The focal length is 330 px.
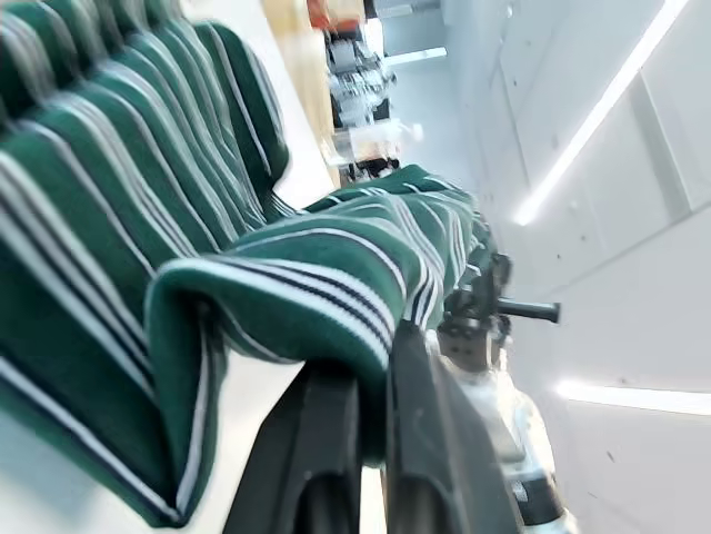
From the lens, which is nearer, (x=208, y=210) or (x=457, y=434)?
(x=457, y=434)

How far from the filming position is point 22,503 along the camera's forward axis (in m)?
0.091

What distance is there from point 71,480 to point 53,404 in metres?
0.058

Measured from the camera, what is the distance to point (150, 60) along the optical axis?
4.27 inches

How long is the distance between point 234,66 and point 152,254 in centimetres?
10.1

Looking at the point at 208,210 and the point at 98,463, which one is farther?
the point at 208,210

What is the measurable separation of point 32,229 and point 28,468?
0.074 meters

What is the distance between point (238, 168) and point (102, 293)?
3.44 inches

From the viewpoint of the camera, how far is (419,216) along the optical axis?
5.08 inches

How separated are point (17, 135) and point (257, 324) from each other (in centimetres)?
6.8

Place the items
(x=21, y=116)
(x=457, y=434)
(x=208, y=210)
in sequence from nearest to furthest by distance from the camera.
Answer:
1. (x=457, y=434)
2. (x=21, y=116)
3. (x=208, y=210)

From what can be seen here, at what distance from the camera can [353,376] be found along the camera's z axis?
0.066 meters

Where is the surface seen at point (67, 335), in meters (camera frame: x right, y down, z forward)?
(-0.066, 0.010, 0.075)

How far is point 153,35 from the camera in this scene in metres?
0.117

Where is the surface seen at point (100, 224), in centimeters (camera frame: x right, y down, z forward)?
(-6.4, -1.6, 8.2)

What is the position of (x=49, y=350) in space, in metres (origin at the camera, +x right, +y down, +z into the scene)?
(-0.068, 0.013, 0.073)

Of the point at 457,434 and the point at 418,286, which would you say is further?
the point at 418,286

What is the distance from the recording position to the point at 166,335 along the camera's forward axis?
7.2 centimetres

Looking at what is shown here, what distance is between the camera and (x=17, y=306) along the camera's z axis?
0.068 meters

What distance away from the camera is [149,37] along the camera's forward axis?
4.46 inches

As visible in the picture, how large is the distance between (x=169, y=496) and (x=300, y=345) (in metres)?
0.050

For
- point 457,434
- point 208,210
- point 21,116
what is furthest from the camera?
point 208,210

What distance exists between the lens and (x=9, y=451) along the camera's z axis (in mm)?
90
